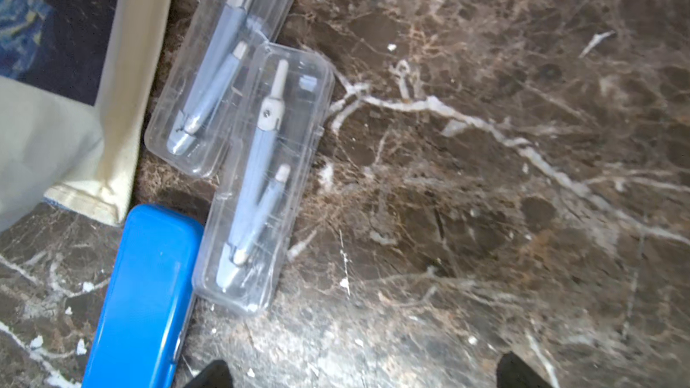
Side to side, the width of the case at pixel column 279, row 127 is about 49 millimetres.
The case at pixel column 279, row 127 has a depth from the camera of 163 millimetres.
